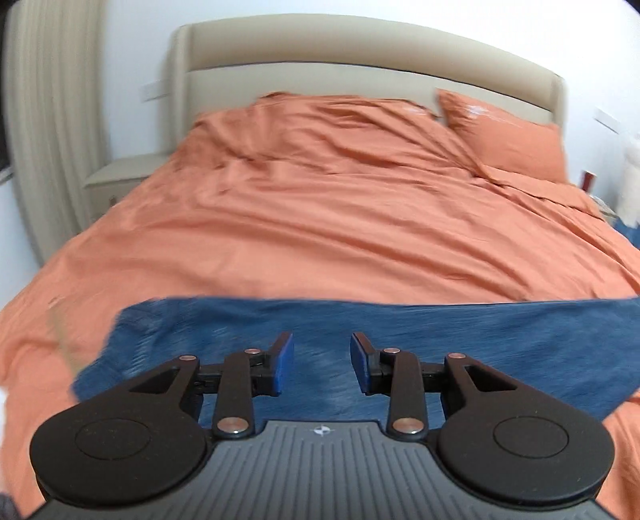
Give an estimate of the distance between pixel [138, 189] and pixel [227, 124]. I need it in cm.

38.2cm

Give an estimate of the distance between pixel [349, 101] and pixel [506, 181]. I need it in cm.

57.9cm

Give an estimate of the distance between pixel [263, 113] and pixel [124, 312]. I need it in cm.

80.5cm

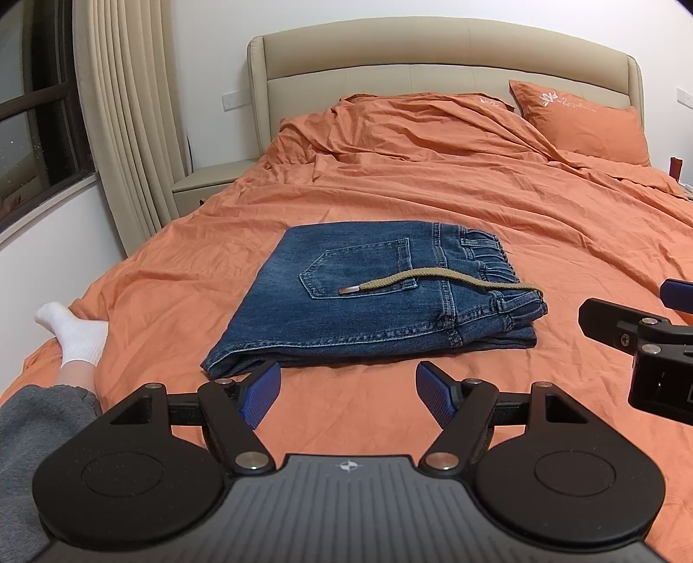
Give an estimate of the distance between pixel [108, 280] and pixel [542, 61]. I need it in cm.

165.2cm

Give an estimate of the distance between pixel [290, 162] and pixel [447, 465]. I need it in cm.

110.7cm

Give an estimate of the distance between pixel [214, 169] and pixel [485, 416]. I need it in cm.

166.9cm

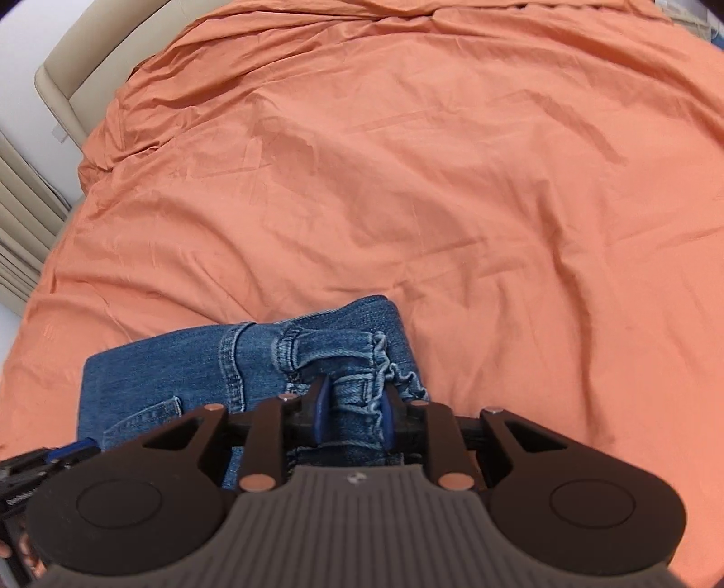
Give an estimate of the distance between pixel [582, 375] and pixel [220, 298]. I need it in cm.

22.9cm

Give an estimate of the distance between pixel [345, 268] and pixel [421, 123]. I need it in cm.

15.0cm

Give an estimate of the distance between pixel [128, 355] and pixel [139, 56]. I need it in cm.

108.7cm

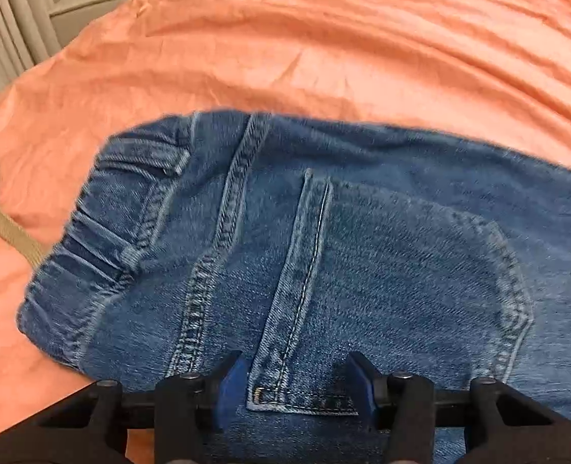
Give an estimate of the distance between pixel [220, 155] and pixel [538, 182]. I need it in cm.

22.5cm

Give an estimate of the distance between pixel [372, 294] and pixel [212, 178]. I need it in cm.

10.5cm

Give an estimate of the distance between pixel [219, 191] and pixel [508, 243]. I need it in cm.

16.5cm

